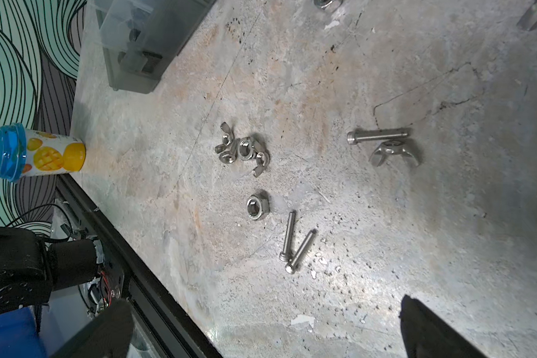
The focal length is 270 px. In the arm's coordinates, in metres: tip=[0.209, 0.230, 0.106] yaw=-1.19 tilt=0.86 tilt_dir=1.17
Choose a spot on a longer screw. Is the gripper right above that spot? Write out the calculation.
Longer screw: pixel (293, 263)
Where the gripper would land: (363, 259)
Error right in the image ≈ -0.050 m
Error up in the image ≈ -0.009 m
Image right, in the arm's axes = (cos(yaw), sin(yaw)) = (cos(-1.19), sin(-1.19)) = (0.372, -0.928)
Image up, in the arm's axes = (-sin(yaw), cos(yaw)) = (0.928, 0.372)
Move = error right × image right + error up × image up = -0.050 × (0.372, -0.928) + (-0.009) × (0.928, 0.372) = (-0.027, 0.043) m
Goal = tip + move = (0.209, 0.230) + (-0.027, 0.043) = (0.182, 0.273) m
Distance to move = √((-0.027)² + 0.043²) = 0.051 m
Lined up (within 0.02 m)? 0.051 ≥ 0.02, so no
